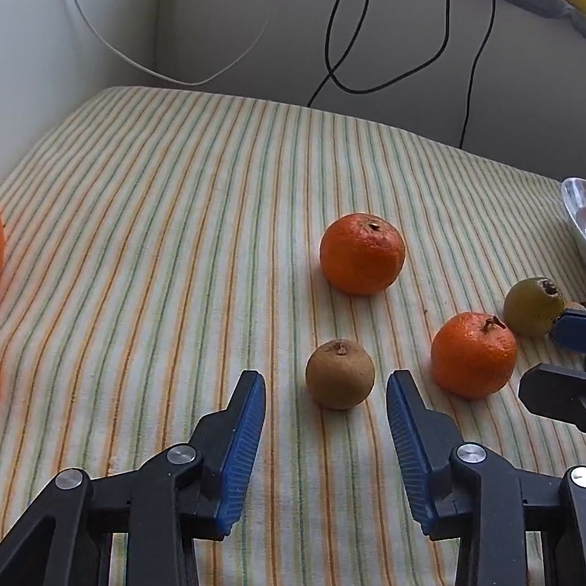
Question: Estimate the width of the kiwi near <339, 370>: is it below 1 centimeter? Answer in JSON.
Answer: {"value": false}

Question: Considering only horizontal position, should the striped cloth near <168, 219> be moved right or left to be centred in the frame? Answer in JSON.
Answer: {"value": "right"}

Question: To put the striped cloth near <168, 219> where the kiwi is, should it go right or left in the photo? Answer in JSON.
Answer: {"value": "right"}

Question: Moving the striped cloth near <168, 219> toward the small round brown fruit near <534, 302>: is that a move to the left or to the right in this view? Answer in JSON.
Answer: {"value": "right"}

Question: Which direction in the image, down or up, should the kiwi be moved toward the striped cloth near <168, 219>? Answer in JSON.
Answer: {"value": "up"}

